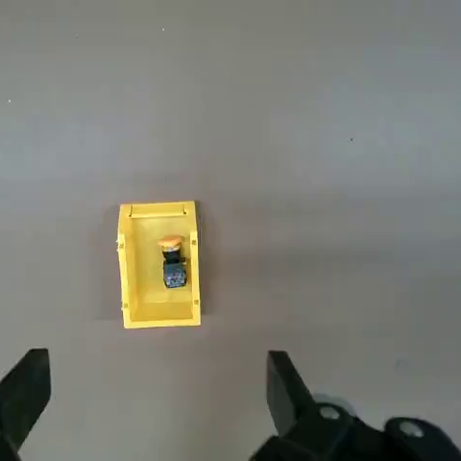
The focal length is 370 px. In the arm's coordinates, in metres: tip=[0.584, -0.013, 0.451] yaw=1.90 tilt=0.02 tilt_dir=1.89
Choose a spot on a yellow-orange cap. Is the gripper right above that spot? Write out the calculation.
Yellow-orange cap: pixel (170, 241)
Going straight down, the gripper lands at: (173, 232)
Offset right in the image ≈ -0.005 m
Offset up in the image ≈ -0.013 m
Image right, in the arm's axes = (cos(yaw), sin(yaw)) = (cos(1.90), sin(1.90)) = (-0.323, 0.946)
Image up, in the arm's axes = (-sin(yaw), cos(yaw)) = (-0.946, -0.323)
Move = offset right × image right + offset up × image up = -0.005 × (-0.323, 0.946) + (-0.013) × (-0.946, -0.323) = (0.014, -0.001) m
Goal = tip + move = (0.584, -0.013) + (0.014, -0.001) = (0.598, -0.014) m
Distance to move = √(0.014² + (-0.001)²) = 0.014 m
Lined up (within 0.02 m)? 0.014 < 0.02, so yes
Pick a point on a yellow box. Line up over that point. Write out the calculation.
Yellow box: pixel (127, 274)
Going straight down, the gripper lands at: (173, 232)
Offset right in the image ≈ -0.067 m
Offset up in the image ≈ -0.054 m
Image right, in the arm's axes = (cos(yaw), sin(yaw)) = (cos(1.90), sin(1.90)) = (-0.323, 0.946)
Image up, in the arm's axes = (-sin(yaw), cos(yaw)) = (-0.946, -0.323)
Move = offset right × image right + offset up × image up = -0.067 × (-0.323, 0.946) + (-0.054) × (-0.946, -0.323) = (0.073, -0.046) m
Goal = tip + move = (0.584, -0.013) + (0.073, -0.046) = (0.657, -0.059) m
Distance to move = √(0.073² + (-0.046)²) = 0.086 m
Lined up before the move (within 0.02 m)? 0.086 ≥ 0.02, so no
